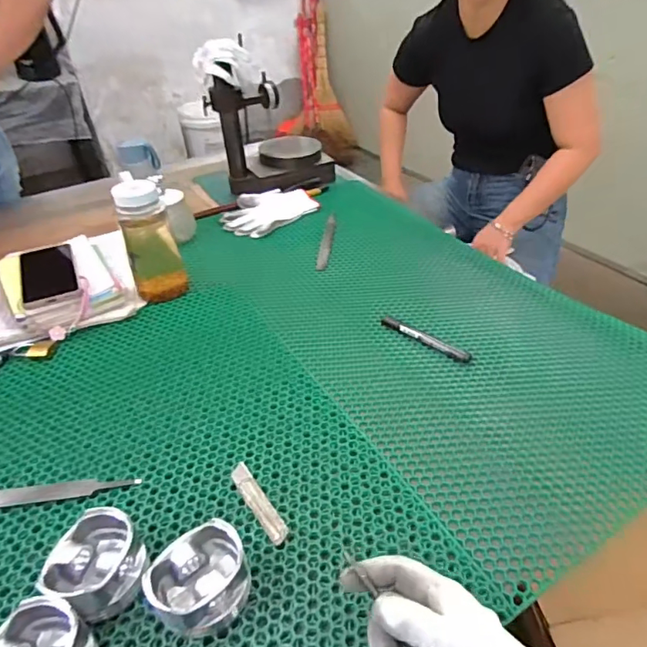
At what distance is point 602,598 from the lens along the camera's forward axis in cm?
93.4

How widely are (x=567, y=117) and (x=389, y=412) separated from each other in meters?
0.765

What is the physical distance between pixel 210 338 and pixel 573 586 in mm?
871

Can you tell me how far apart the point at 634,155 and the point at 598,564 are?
5.265 ft

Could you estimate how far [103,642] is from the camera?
40.0 cm

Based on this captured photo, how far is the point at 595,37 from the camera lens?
183.5cm

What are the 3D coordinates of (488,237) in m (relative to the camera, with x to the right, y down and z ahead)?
(0.356, -0.183, 1.045)

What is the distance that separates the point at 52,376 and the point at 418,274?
55.4 centimetres

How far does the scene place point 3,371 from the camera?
26.84 inches

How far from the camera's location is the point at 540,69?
0.986 meters

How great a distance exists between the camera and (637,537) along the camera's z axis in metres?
0.975

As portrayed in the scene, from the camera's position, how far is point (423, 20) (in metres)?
1.099

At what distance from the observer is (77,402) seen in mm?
629

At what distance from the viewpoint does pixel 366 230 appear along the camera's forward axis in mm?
964

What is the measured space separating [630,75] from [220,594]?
2.179m

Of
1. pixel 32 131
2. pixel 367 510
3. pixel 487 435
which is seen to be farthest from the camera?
pixel 32 131

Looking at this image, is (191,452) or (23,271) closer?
(191,452)

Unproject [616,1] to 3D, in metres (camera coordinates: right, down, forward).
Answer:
(1.048, -1.146, 1.725)

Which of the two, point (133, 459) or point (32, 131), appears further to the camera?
point (32, 131)

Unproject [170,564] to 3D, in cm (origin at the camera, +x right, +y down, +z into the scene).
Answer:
(-12.4, 19.7, 41.1)

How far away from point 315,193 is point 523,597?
88.0 centimetres

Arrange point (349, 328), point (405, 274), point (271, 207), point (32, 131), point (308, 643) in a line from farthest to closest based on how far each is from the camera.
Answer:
1. point (32, 131)
2. point (271, 207)
3. point (405, 274)
4. point (349, 328)
5. point (308, 643)

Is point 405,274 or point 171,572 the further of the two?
point 405,274
